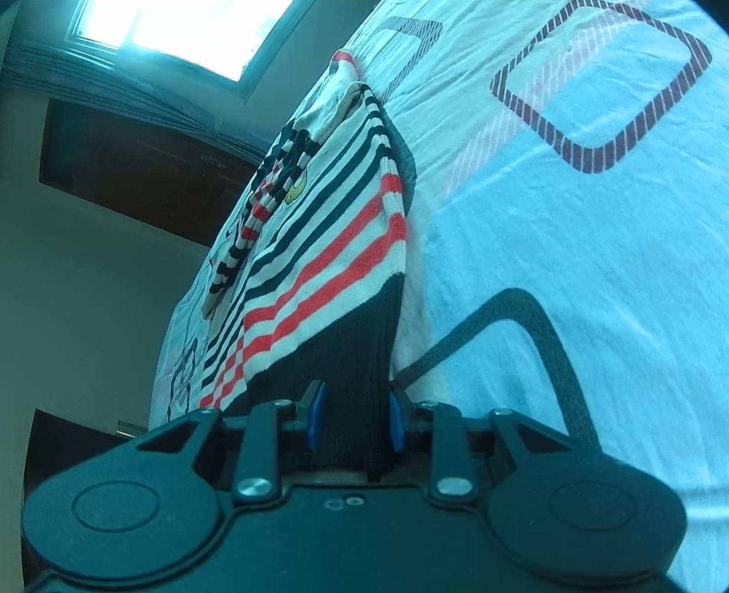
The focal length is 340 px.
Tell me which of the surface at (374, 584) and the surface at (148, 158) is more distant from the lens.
That would be the surface at (148, 158).
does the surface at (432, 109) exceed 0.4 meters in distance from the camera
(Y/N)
N
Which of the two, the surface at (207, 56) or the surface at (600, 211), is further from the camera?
Farther: the surface at (207, 56)
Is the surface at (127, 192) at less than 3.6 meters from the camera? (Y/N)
Y
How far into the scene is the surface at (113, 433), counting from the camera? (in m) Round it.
That's 1.5 meters.
